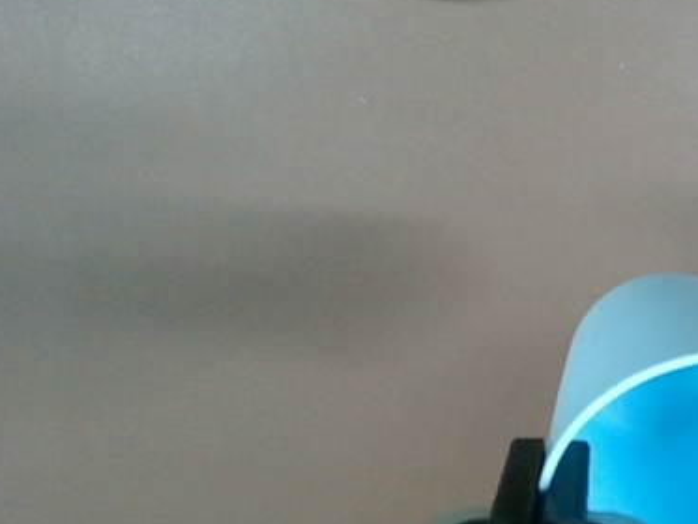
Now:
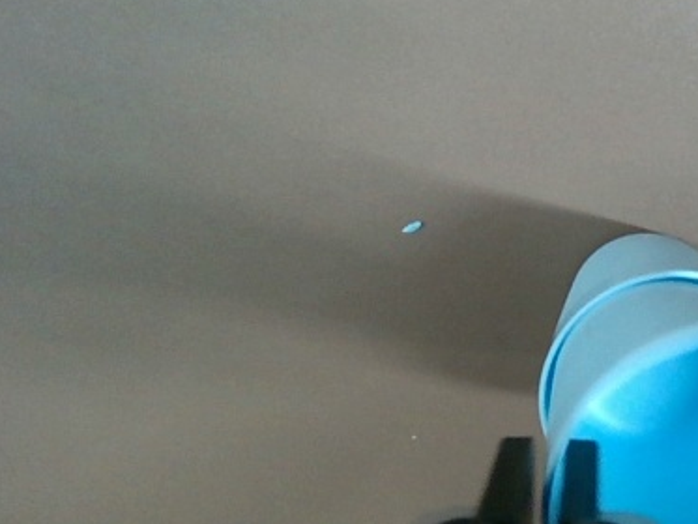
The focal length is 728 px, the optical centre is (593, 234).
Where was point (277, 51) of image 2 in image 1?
[573, 310]
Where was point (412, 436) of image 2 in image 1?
hidden
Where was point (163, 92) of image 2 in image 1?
[510, 345]
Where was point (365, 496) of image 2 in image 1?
out of view
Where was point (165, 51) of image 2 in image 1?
[510, 322]
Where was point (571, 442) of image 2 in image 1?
on the gripper
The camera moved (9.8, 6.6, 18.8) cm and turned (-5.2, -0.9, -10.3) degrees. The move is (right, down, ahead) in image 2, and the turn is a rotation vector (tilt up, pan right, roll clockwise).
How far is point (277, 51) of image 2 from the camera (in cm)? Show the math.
Same point in image 1: (573, 310)
Lens distortion: small
Corrected for the turn = (573, 310) rotated by (5.2, 0.9, 10.3) degrees = (577, 240)
Parallax in x = 577 − 277 = 300 px
Pixels from centre = 577 − 593 = -16 px
Depth = (focal length × move right − pixels from centre × move ahead) ÷ parallax = (728 × 9.8 − (-16) × 18.8) ÷ 300 = (7134.4 − (-300.8)) ÷ 300 = 7435.2 ÷ 300 = 24.8 cm
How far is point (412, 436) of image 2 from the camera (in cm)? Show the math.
Same point in image 1: hidden, so can't triangulate
Estimated depth ≈ 29.3 cm
